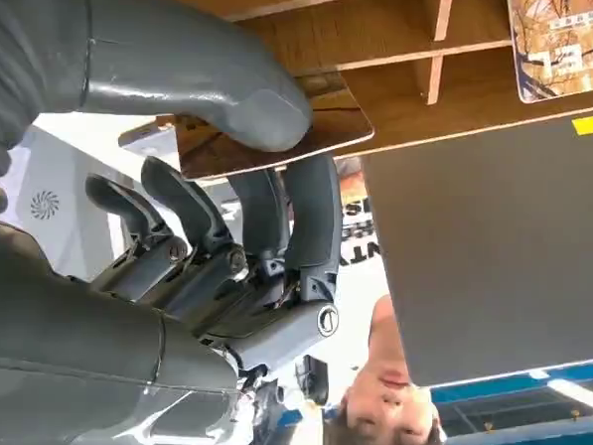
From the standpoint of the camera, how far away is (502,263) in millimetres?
257

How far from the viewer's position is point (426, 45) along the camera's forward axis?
0.450 ft

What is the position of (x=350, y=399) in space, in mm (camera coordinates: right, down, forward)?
(87, 287, 688)

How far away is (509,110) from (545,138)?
152 mm

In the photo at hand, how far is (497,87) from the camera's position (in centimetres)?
16.3

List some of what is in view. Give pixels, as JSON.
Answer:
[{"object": "thin brown card", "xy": [218, 156]}]

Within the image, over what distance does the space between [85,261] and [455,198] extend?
4.650ft

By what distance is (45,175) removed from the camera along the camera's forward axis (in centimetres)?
126.9

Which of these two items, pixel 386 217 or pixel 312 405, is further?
pixel 312 405

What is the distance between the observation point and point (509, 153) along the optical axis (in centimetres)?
28.4

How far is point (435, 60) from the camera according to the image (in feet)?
0.472

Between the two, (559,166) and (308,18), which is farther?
(559,166)

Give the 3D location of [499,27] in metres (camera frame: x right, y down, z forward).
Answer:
(0.065, -0.063, 0.138)

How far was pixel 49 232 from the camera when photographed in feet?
4.203

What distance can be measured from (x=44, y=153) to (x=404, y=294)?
1.312 meters

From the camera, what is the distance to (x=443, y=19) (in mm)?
129

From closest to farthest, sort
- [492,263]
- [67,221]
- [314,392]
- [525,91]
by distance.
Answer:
[525,91], [492,263], [67,221], [314,392]

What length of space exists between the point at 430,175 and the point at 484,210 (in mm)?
41
